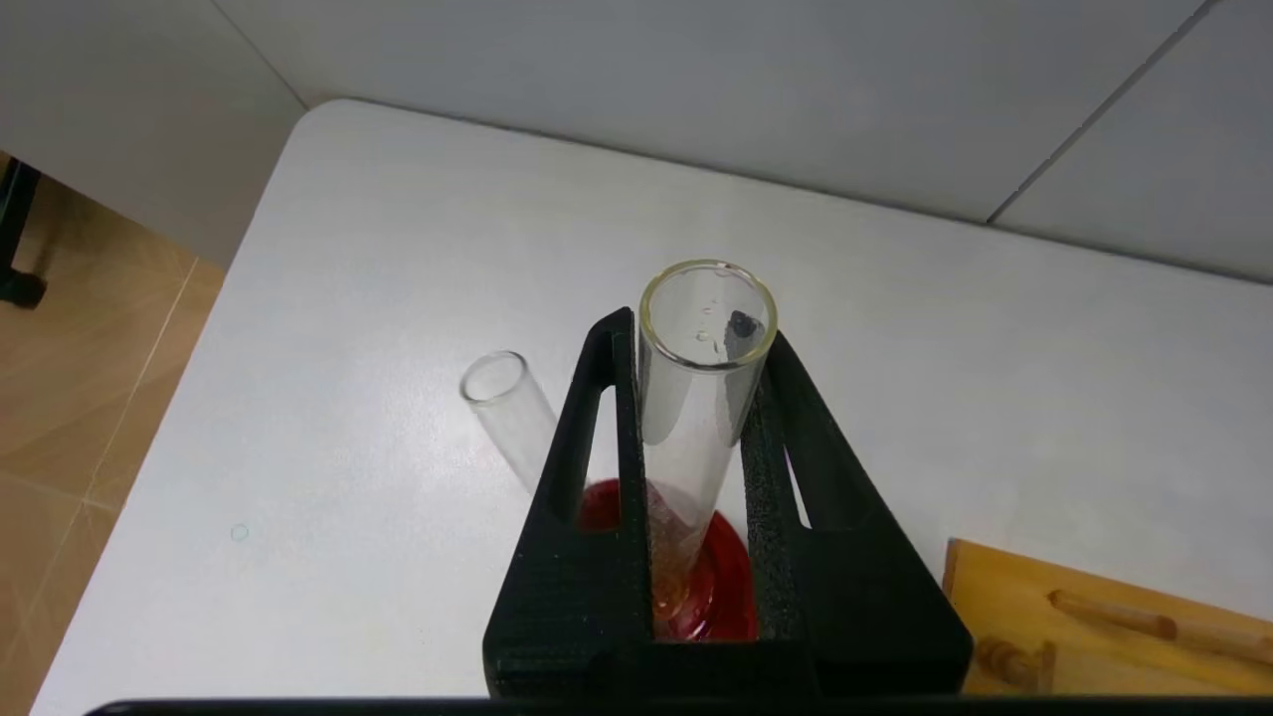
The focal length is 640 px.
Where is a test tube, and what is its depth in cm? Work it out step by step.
Pixel: (501, 391)
Opposite edges: (489, 437), (545, 399)
Apparent size = sqrt((545 - 489)^2 + (437 - 399)^2) = 68 px
True size: about 3.4 cm
Distance from the camera = focal length * true size / apparent size = 640 * 3.4 / 68 = 32.0 cm
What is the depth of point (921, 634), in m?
0.07
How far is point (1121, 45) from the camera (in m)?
0.21
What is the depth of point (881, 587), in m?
0.07
